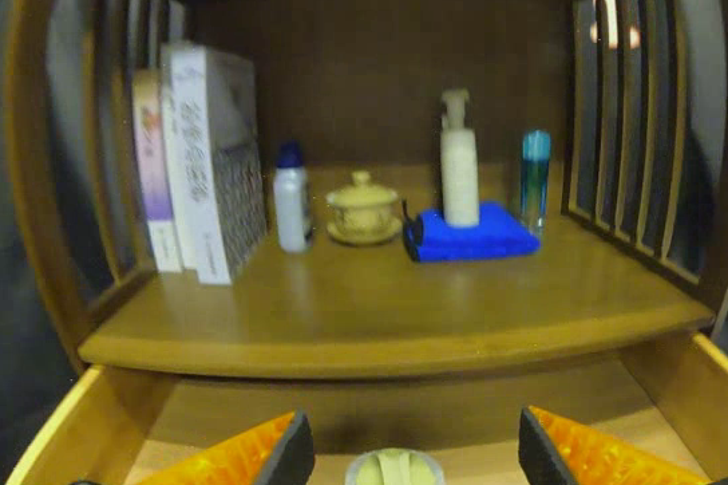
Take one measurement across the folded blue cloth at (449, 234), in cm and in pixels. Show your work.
Actual size ~ 13.0 cm
Edge pixels: (406, 240), (521, 226)
Apparent size = sqrt((521 - 406)**2 + (240 - 226)**2) = 116 px
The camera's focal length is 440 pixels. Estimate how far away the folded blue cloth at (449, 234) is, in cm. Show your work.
Depth = focal length * actual size / apparent size = 440 * 13.0 / 116 = 49.3 cm
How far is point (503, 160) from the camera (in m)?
0.58
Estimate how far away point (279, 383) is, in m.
0.40
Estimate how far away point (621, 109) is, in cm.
42.4
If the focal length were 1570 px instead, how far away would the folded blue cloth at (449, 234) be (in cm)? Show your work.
Depth = focal length * actual size / apparent size = 1570 * 13.0 / 116 = 175.9 cm
